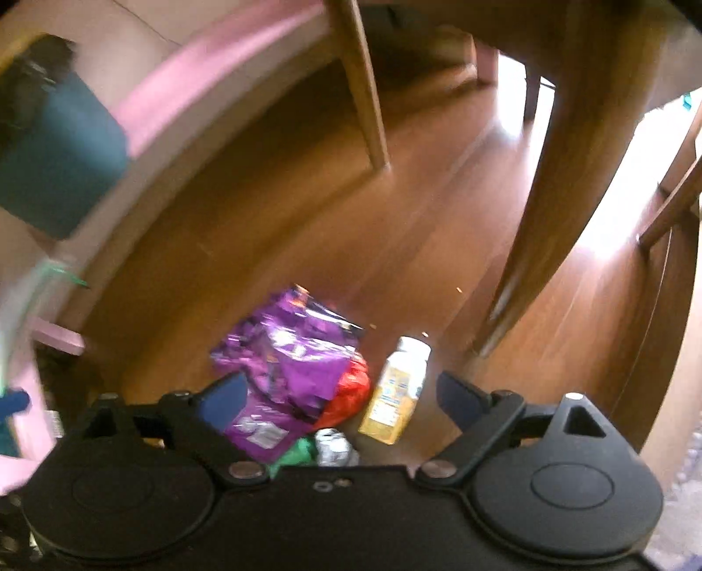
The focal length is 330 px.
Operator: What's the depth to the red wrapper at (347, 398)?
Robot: Roughly 390 mm
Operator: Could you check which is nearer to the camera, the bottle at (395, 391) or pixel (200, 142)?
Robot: The bottle at (395, 391)
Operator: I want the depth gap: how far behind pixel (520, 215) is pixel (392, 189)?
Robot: Roughly 81 mm
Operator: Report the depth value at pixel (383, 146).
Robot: Roughly 526 mm
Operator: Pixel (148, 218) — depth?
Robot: Roughly 721 mm
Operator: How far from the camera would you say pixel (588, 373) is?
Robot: Roughly 358 mm
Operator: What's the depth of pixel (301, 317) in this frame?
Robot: Roughly 365 mm
